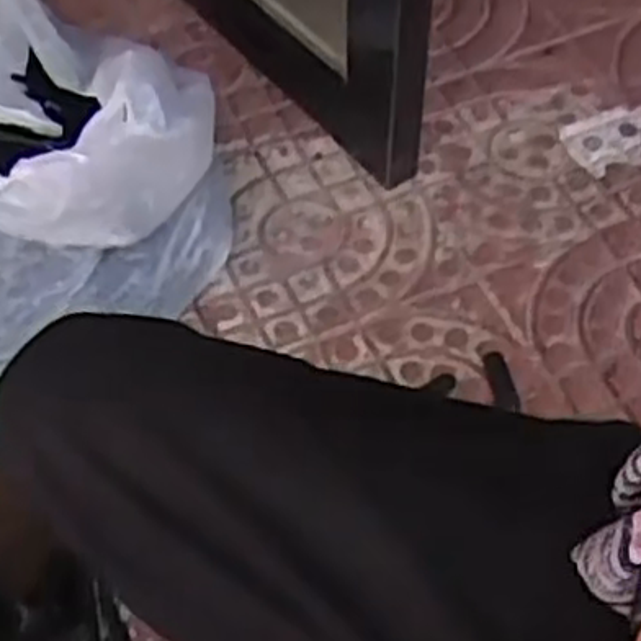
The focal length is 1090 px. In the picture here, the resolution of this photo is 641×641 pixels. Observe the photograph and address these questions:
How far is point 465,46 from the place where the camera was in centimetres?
132.7

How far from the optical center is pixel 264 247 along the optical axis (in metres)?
1.09

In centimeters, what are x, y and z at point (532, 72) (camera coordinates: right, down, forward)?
(24.0, -28.1, 127.2)

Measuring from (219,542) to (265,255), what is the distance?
0.66 metres

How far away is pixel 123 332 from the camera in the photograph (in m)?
0.49

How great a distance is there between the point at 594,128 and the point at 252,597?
892 mm

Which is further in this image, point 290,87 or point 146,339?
point 290,87

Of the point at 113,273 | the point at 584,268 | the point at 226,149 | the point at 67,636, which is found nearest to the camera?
the point at 67,636

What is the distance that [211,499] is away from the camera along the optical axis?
0.45 m

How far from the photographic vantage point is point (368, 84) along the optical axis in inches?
44.01

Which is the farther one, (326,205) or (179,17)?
(179,17)

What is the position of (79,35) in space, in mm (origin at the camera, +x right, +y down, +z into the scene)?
(-255, -300, 1153)

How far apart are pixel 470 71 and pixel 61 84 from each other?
496mm

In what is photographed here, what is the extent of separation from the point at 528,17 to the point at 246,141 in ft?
1.38

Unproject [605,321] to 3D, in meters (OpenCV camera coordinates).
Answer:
(0.264, 0.001, 1.028)

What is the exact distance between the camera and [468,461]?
47.1 centimetres

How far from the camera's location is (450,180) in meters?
1.16

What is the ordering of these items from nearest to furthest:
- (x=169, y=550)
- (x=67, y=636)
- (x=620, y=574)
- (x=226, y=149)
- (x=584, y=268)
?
(x=620, y=574) < (x=169, y=550) < (x=67, y=636) < (x=584, y=268) < (x=226, y=149)

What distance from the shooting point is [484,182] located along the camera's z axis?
1.16m

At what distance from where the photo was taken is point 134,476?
45.6 cm

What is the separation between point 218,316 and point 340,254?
0.14 m

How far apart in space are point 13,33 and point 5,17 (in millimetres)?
25

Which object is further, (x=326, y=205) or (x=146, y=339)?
(x=326, y=205)
